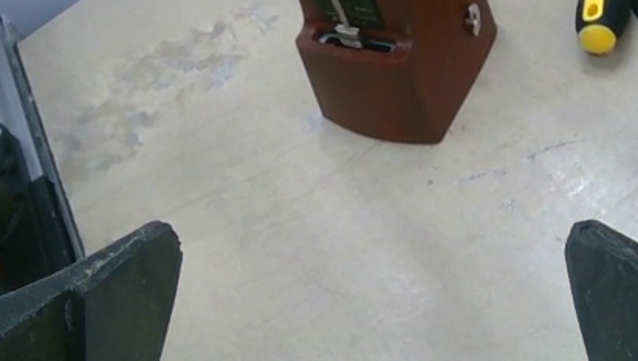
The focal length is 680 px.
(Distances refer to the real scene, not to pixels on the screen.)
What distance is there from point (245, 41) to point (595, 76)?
0.896 feet

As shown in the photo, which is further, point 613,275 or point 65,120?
point 65,120

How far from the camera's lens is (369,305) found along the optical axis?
1.185ft

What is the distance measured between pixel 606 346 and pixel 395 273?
245 mm

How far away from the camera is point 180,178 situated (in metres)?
0.477

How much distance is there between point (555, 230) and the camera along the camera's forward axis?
34.0cm

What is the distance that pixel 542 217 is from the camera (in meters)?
0.347

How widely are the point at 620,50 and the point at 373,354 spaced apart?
22.8cm

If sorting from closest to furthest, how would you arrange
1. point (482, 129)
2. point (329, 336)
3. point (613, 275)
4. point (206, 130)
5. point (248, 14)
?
point (613, 275) < point (329, 336) < point (482, 129) < point (206, 130) < point (248, 14)

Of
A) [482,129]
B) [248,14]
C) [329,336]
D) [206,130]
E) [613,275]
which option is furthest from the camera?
[248,14]

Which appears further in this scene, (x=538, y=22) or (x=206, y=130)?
(x=206, y=130)

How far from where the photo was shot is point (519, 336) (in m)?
0.318

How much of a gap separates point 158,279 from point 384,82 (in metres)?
0.260

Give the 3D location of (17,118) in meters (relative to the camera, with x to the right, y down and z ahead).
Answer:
(-0.253, -0.053, 0.590)

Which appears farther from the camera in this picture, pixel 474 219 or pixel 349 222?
pixel 349 222

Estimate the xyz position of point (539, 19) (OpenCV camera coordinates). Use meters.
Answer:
(0.144, -0.105, 0.424)

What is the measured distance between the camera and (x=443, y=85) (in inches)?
15.39

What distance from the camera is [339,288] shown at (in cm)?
37.5

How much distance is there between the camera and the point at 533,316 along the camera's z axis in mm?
320

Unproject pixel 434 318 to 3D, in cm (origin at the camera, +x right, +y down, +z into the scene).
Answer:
(5.9, 7.0, 34.2)

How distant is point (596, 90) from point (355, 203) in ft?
0.511

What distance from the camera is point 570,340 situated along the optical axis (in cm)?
30.7

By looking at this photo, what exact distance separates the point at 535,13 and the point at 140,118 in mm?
305
